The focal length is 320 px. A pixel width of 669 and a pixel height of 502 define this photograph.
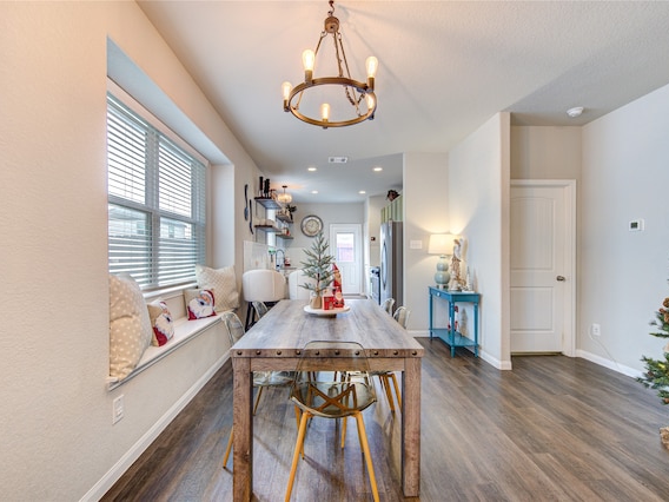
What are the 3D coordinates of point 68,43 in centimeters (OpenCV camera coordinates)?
(-111, -87, 131)

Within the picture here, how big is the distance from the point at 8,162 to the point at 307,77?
4.23ft

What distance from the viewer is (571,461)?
1.82 m

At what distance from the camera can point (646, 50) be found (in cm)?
225

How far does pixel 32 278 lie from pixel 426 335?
425 centimetres

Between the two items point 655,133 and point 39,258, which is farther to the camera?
point 655,133

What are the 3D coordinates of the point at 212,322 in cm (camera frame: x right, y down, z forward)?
(-109, 64, 284)

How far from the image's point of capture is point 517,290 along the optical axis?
3.67 meters

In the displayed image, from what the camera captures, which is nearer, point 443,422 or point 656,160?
point 443,422

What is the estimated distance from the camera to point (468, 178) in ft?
13.0

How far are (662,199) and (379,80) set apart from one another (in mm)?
2610

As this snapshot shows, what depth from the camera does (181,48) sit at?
7.07 feet

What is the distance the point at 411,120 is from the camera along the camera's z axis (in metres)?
3.39

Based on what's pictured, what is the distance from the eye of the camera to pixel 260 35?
2033mm

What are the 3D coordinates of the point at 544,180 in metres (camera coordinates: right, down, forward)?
(2.34, -0.78, 3.62)

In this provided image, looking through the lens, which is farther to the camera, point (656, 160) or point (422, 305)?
point (422, 305)

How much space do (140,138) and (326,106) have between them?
1.42m

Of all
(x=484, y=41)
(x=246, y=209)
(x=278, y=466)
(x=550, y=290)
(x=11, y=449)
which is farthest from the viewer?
(x=246, y=209)

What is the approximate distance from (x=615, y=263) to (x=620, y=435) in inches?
70.2

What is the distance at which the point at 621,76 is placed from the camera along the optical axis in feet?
8.47

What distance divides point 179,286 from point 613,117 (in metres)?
4.53

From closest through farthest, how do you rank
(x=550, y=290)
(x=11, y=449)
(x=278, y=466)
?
(x=11, y=449) → (x=278, y=466) → (x=550, y=290)

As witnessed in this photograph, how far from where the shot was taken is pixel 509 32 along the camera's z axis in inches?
80.1
